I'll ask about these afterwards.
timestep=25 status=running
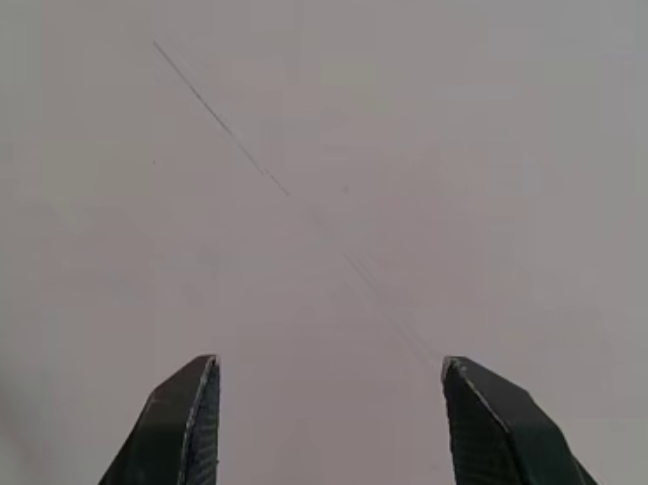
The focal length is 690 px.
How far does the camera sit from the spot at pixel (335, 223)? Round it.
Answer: That's 0.20 meters.
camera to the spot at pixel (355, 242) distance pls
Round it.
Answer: Roughly 0.20 meters from the viewpoint.
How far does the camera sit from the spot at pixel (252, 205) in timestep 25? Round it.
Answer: Roughly 0.20 meters from the viewpoint.
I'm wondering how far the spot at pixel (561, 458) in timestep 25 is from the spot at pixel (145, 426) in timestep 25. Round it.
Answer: I get 0.05 meters.
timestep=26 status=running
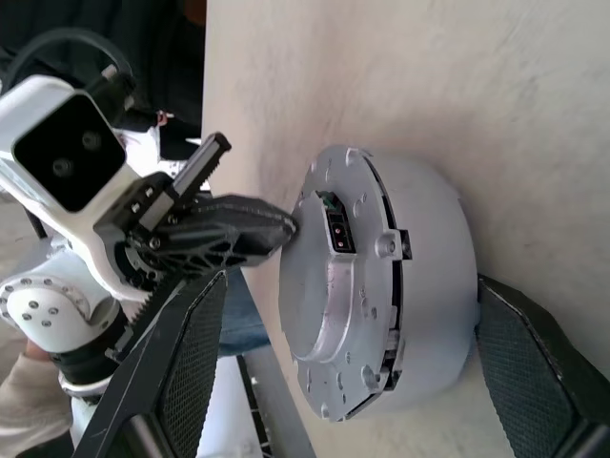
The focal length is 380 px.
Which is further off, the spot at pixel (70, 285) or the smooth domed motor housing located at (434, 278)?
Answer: Looks like the spot at pixel (70, 285).
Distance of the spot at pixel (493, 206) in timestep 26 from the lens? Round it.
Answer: Depth: 0.10 meters.
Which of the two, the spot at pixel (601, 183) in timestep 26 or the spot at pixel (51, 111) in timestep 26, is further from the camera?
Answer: The spot at pixel (51, 111) in timestep 26 sits farther back.
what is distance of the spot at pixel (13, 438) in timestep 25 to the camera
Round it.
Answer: Maybe 0.15 meters.
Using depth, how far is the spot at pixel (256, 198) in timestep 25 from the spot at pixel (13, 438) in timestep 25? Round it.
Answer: The distance is about 0.09 meters.
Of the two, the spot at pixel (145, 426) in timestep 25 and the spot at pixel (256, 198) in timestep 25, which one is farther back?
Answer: It's the spot at pixel (256, 198) in timestep 25.
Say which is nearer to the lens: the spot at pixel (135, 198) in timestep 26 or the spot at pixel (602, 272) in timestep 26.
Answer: Looks like the spot at pixel (602, 272) in timestep 26.
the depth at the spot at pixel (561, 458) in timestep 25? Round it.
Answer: Looks like 0.07 meters.
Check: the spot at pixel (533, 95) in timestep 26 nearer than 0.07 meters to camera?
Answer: no
